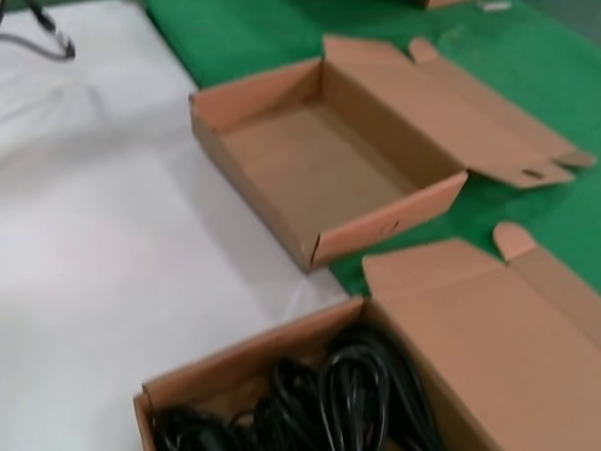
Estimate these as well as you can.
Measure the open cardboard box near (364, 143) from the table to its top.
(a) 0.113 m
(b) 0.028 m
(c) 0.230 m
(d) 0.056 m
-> d
